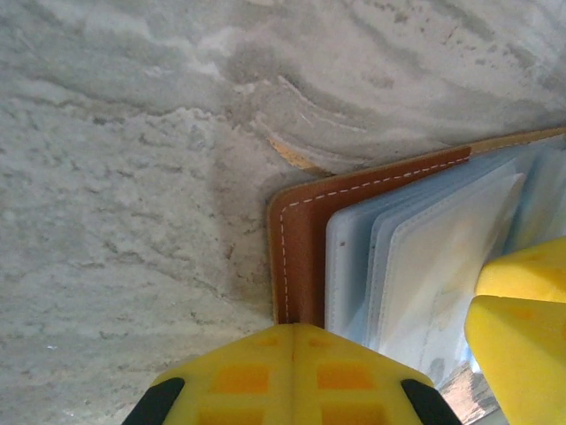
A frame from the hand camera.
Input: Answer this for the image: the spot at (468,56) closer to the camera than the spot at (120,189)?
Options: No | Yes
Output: No
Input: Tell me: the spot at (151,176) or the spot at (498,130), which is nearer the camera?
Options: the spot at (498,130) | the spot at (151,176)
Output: the spot at (151,176)
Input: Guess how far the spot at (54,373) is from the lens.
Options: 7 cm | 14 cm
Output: 7 cm
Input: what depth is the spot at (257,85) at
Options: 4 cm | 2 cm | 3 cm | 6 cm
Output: 6 cm
